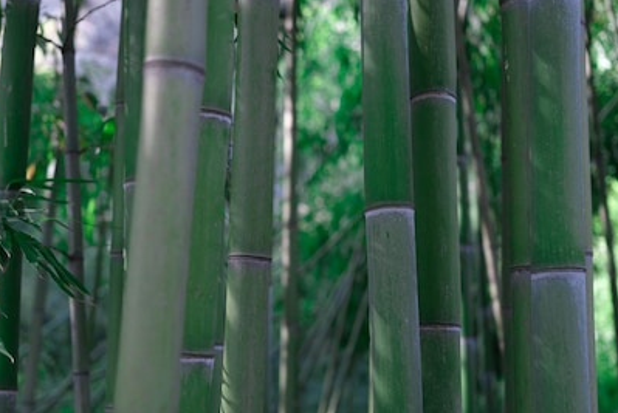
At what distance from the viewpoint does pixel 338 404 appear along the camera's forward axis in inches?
197

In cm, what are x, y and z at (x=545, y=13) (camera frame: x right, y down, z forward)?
(31, -26, 148)

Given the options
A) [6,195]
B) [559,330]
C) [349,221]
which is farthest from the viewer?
[349,221]

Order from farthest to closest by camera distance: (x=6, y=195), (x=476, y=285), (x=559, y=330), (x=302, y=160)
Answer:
(x=302, y=160)
(x=476, y=285)
(x=6, y=195)
(x=559, y=330)

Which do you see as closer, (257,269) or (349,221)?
(257,269)

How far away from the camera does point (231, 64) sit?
1385mm

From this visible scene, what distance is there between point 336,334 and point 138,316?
3.54 metres

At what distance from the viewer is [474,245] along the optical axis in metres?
3.97

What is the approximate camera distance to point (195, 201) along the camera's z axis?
4.28 feet

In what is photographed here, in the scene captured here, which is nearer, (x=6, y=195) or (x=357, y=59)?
(x=6, y=195)

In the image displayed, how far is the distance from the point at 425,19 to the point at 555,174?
1.63 ft

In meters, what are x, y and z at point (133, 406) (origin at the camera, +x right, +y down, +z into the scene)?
(-0.17, 0.19, 1.03)

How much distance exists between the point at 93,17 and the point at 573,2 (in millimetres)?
6618

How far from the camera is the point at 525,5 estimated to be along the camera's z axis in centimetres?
182

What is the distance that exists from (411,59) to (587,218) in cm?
43

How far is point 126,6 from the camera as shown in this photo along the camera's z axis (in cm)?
173

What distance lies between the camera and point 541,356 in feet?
4.68

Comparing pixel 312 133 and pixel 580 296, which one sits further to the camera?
pixel 312 133

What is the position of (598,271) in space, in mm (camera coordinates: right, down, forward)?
(1794, 405, 6935)

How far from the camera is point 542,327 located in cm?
144

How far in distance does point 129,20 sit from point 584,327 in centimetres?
79

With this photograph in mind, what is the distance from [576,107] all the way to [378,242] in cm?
34

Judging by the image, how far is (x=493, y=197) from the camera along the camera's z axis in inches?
175
